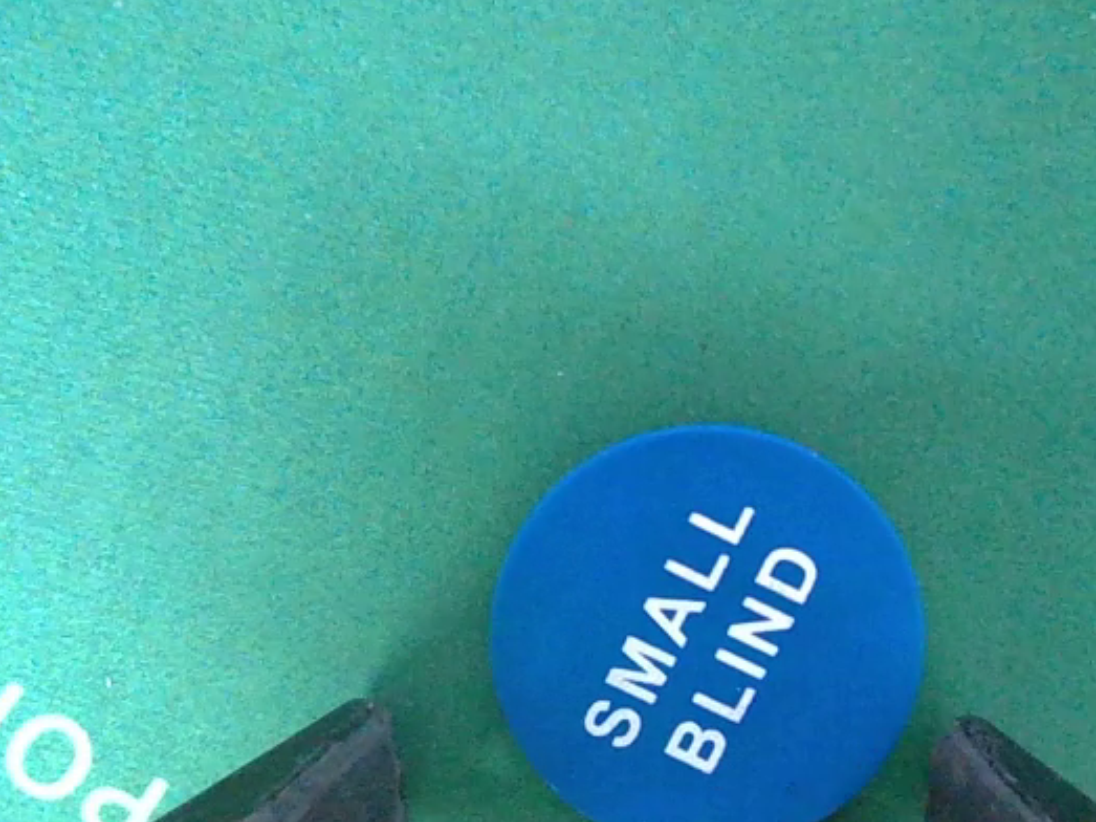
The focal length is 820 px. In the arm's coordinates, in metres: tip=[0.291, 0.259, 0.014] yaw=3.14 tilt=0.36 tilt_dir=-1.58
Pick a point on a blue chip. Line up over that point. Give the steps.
Blue chip: pixel (709, 644)
Spot straight below the gripper: (670, 757)
Offset right in the picture ≈ 0.004 m
Offset up in the picture ≈ 0.015 m
Picture right, in the arm's axes = (cos(yaw), sin(yaw)) = (cos(3.14), sin(3.14)) = (-1.000, 0.002)
Picture up, in the arm's axes = (-sin(yaw), cos(yaw)) = (-0.002, -1.000)
Move = offset right × picture right + offset up × picture up = 0.004 × (-1.000, 0.002) + 0.015 × (-0.002, -1.000) = (-0.004, -0.015) m
Target = tip + move = (0.291, 0.259) + (-0.004, -0.015) = (0.287, 0.244) m
Length of the move = √((-0.004)² + (-0.015)²) = 0.016 m
Lined up already (within 0.02 m)? 0.016 < 0.02, so yes
